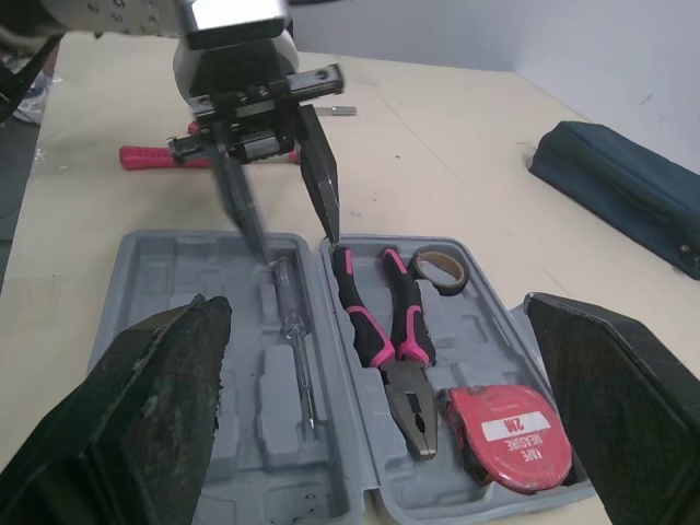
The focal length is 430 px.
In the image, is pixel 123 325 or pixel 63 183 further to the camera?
pixel 63 183

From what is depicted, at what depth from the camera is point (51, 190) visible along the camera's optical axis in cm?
32.5

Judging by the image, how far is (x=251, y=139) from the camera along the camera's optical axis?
23.0 centimetres

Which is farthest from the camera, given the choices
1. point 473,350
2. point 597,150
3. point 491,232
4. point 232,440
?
point 597,150

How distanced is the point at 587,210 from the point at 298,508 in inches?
17.92

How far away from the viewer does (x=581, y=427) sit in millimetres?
79

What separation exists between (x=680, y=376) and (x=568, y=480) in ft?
0.634

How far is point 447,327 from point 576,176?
12.87 inches

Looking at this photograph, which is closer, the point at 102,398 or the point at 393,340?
the point at 102,398

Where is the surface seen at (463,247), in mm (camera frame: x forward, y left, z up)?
(343, -87, 11)

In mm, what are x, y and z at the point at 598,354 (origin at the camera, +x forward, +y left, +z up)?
(73, -42, -16)

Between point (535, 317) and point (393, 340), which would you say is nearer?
point (535, 317)

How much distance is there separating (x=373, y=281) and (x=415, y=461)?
126 millimetres

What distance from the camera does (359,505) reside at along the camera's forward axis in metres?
0.185

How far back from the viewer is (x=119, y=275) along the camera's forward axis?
25.2 centimetres

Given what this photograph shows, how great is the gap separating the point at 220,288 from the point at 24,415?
0.378 ft

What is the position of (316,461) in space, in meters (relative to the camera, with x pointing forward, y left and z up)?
(0.203, 0.017, -0.094)

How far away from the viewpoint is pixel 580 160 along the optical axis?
0.498 metres

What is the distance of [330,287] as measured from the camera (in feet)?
0.926

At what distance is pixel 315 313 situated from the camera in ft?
0.854

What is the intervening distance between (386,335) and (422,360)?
0.026 metres

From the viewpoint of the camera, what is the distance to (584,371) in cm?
7.8

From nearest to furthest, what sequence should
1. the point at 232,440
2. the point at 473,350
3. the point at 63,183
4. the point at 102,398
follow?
the point at 102,398
the point at 232,440
the point at 473,350
the point at 63,183
